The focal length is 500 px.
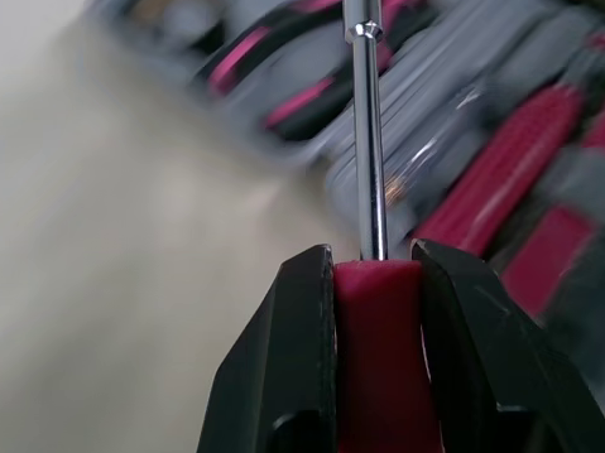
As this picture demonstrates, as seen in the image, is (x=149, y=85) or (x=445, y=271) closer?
(x=445, y=271)

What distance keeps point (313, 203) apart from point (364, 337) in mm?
105

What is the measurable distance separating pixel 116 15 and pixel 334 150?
0.109m

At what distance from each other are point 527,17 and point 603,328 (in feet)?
0.469

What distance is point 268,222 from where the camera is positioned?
0.180 m

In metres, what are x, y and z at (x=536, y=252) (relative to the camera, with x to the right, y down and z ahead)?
(0.081, 0.009, 0.167)

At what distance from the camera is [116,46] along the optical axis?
21.0 cm

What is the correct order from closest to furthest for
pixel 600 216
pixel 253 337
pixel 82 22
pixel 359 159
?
pixel 253 337 → pixel 359 159 → pixel 600 216 → pixel 82 22

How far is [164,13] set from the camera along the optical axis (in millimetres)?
204

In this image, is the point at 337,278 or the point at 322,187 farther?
the point at 322,187

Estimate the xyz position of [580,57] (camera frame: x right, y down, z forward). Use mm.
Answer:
(123, -75, 208)

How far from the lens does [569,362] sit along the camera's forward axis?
6.2 centimetres

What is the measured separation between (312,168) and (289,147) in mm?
12

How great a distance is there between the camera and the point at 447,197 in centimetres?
17.5

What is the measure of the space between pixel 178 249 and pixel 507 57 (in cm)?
15.8

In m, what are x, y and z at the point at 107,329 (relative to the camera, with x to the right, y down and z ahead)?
(-0.064, 0.034, 0.167)

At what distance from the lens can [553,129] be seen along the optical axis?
18.6cm

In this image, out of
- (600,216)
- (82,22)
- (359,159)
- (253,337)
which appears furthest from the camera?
(82,22)

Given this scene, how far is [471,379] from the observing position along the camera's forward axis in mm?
62

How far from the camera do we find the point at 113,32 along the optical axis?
8.00 inches

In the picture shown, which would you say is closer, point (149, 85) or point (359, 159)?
point (359, 159)

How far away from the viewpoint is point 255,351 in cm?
6.9

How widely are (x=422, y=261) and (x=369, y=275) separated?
0.011 meters
